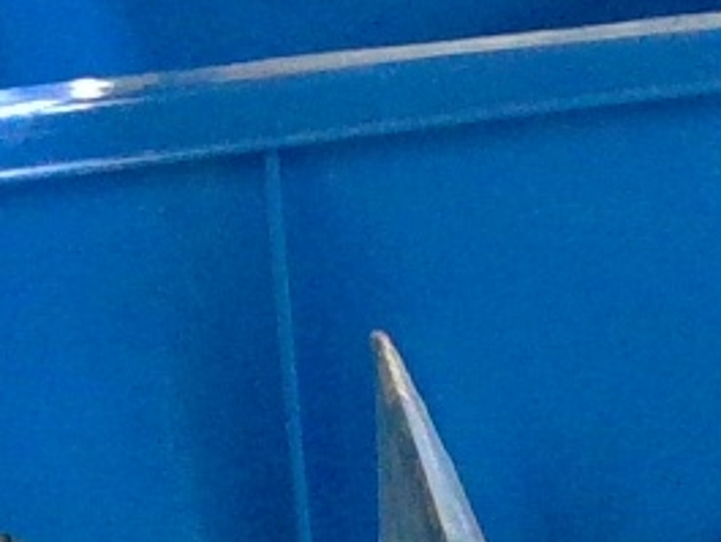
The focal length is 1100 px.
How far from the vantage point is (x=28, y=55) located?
1.786 feet

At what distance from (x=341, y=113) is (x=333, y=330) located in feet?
0.168

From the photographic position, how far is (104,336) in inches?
9.22

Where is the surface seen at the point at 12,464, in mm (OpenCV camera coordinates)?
(-77, 43, 244)

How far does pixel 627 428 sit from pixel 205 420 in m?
0.107

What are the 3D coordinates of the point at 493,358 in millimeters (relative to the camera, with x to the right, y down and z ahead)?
(31, 20, 257)

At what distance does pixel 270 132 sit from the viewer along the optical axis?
0.712 feet

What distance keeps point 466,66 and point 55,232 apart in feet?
0.291

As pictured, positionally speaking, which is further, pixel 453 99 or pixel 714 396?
pixel 714 396

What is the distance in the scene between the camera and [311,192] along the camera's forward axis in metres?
0.228

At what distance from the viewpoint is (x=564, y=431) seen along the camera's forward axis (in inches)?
10.71

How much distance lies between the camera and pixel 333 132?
0.720ft

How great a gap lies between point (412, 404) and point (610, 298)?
11.0 centimetres

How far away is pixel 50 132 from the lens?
0.687 ft

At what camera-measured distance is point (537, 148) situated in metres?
0.236

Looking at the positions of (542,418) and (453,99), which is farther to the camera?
(542,418)

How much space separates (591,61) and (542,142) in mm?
20

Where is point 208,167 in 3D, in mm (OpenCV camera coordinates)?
(-30, -21, 221)

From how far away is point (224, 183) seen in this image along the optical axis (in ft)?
0.733

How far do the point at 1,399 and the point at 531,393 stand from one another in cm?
12.2
